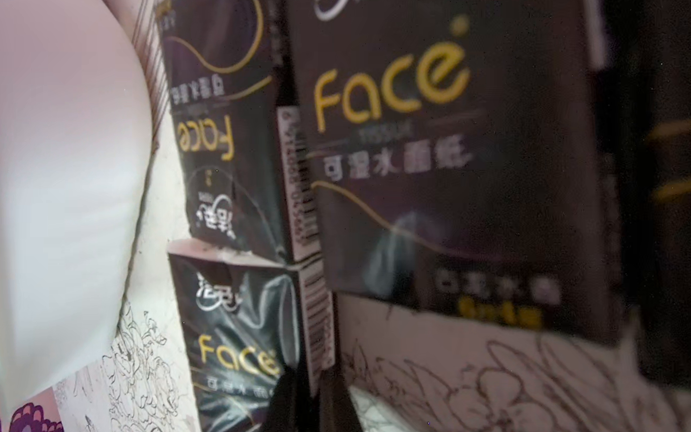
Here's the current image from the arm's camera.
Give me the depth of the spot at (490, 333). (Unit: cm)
7.8 centimeters

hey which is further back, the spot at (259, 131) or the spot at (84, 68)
The spot at (84, 68)

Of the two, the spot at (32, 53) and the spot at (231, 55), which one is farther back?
The spot at (32, 53)

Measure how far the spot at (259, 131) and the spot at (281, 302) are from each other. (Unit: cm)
3.6 centimeters

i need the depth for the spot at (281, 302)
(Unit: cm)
8.0 centimeters

